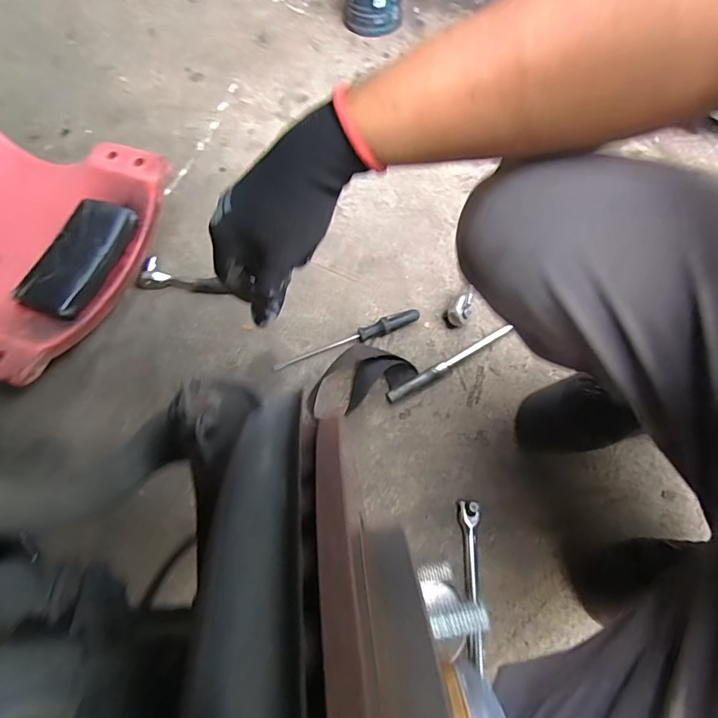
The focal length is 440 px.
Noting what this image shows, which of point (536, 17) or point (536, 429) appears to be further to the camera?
point (536, 429)

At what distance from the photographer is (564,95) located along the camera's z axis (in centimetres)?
22.5

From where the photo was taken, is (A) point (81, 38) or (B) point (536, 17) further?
(A) point (81, 38)

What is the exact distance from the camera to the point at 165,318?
73.0 centimetres

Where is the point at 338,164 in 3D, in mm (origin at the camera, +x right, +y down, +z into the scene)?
(-12, -120, 272)

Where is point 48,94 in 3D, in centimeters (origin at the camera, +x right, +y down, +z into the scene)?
(-65.3, -55.6, 92.5)

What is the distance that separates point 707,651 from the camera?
0.970ft

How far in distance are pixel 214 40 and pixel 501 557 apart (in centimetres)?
116.1

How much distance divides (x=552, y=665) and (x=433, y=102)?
0.444 m

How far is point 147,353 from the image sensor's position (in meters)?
0.698

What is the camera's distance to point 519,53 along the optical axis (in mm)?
217

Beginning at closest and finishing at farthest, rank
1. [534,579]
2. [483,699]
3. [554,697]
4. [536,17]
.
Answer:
[483,699] → [536,17] → [554,697] → [534,579]

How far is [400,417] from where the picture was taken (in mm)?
663

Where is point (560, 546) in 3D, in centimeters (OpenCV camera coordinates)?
(27.0, 25.1, 59.1)

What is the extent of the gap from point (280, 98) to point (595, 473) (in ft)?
3.002

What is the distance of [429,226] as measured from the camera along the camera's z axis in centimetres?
79.7

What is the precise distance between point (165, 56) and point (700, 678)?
1.280 meters

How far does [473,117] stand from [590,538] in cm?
57.7

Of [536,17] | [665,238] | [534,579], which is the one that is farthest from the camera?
[534,579]

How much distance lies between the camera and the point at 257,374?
68.5 cm

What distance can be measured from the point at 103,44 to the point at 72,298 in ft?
2.492

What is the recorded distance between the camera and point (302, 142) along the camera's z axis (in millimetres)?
263

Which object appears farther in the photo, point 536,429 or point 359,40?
point 359,40
